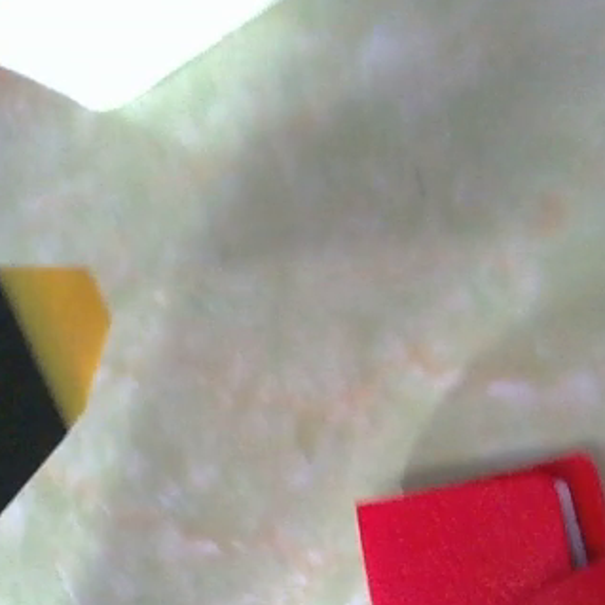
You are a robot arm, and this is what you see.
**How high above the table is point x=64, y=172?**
approx. 0.0 centimeters

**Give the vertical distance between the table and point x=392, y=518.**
approx. 1.5 centimeters

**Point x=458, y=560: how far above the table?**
approx. 1.6 centimeters

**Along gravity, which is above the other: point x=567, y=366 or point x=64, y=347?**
point x=64, y=347

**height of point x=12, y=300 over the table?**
approx. 15.9 centimeters

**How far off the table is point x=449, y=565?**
approx. 1.6 centimeters

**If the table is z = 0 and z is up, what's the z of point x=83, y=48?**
approx. 4.3 centimeters

